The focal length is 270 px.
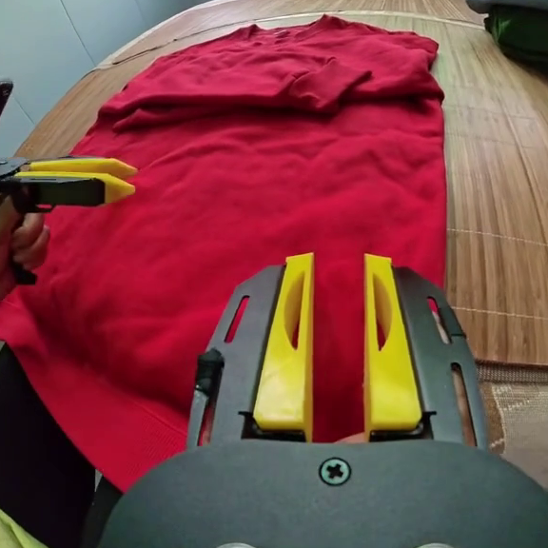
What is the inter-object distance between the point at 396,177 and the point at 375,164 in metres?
0.029

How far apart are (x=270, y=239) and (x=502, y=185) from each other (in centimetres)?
25.8

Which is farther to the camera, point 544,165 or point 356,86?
point 356,86

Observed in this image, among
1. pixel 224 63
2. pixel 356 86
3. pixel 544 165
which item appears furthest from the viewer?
pixel 224 63

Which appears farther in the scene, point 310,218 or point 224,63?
point 224,63

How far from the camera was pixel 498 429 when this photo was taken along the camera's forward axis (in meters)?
0.128

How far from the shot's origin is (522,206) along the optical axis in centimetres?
18.7

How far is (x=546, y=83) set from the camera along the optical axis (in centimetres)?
25.5

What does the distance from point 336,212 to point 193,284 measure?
0.489ft

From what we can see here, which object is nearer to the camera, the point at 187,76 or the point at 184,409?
the point at 184,409

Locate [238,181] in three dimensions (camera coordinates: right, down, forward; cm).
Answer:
(-4.3, -10.3, 29.2)

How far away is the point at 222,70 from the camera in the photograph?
44.7 cm

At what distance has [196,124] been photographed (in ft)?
1.243

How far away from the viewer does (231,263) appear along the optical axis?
0.248m

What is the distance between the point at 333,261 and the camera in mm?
214

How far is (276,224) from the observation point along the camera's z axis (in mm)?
253

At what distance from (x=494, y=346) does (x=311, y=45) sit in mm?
605

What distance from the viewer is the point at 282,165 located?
28.7cm

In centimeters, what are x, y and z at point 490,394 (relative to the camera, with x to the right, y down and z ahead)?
(15.4, 9.3, 13.9)

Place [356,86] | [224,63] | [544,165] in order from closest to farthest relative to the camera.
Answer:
[544,165], [356,86], [224,63]

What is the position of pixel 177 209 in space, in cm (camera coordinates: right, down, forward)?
(-11.4, -7.2, 30.0)

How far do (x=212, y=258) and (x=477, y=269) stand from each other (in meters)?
0.243

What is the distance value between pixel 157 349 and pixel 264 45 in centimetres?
65.3
